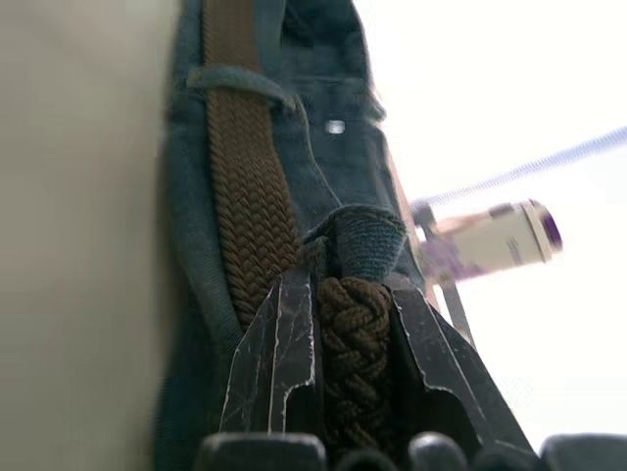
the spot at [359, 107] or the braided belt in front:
braided belt
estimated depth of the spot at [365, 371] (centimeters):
6.8
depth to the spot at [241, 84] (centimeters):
15.8
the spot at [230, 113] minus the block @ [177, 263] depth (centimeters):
block not found
